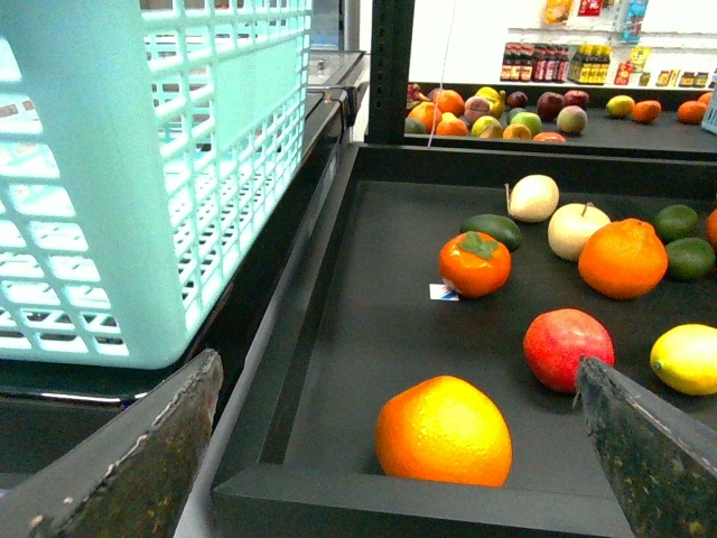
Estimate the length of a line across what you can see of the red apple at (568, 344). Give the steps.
Actual size ≈ 7.6 cm
Edges: (532, 371), (599, 322)
Apparent size = √((599 - 532)² + (371 - 322)²) = 83 px
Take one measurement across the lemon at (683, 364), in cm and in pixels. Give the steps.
Actual size ≈ 6.7 cm
Edges: (683, 324), (683, 392)
Apparent size = 392 - 324 = 68 px
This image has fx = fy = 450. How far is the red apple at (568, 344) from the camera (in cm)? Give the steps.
Distance from the camera = focal length × actual size / apparent size = 450 × 7.6 / 83 = 41.2 cm
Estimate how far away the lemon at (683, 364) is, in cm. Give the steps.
Distance from the camera = focal length × actual size / apparent size = 450 × 6.7 / 68 = 44.3 cm
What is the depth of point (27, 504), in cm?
5.8
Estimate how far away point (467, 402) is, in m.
0.320
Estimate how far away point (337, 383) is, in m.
0.454
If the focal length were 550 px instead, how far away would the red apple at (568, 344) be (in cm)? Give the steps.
Distance from the camera = focal length × actual size / apparent size = 550 × 7.6 / 83 = 50.4 cm
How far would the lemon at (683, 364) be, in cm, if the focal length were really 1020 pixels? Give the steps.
Distance from the camera = focal length × actual size / apparent size = 1020 × 6.7 / 68 = 100.5 cm
